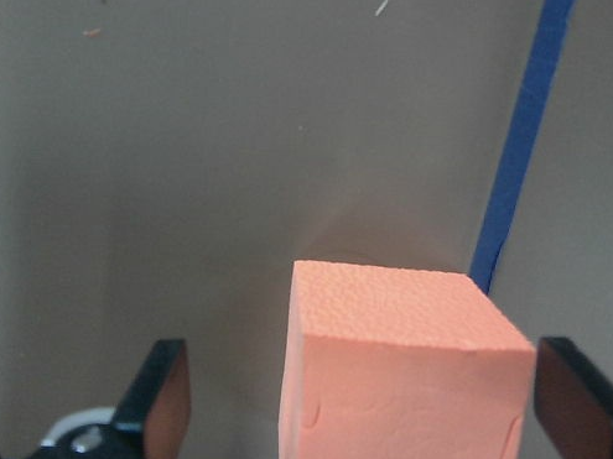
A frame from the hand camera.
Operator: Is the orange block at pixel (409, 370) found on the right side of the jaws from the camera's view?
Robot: yep
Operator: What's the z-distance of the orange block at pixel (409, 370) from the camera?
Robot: about 14.3 centimetres
